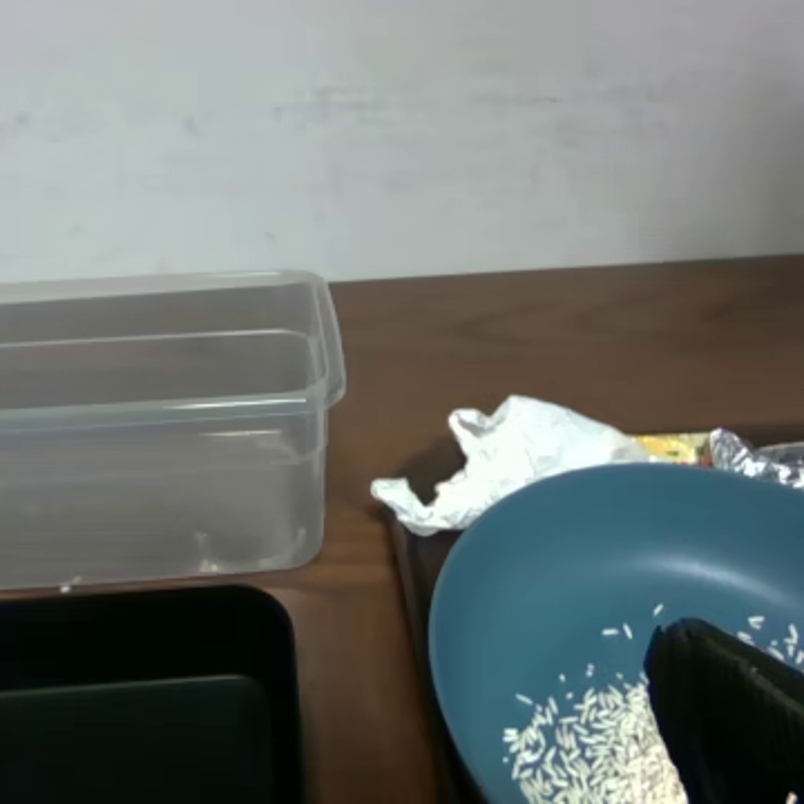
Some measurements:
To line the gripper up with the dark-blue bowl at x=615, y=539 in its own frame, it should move 13 cm to the right and 12 cm down.
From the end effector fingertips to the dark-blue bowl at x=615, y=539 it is 25 cm.
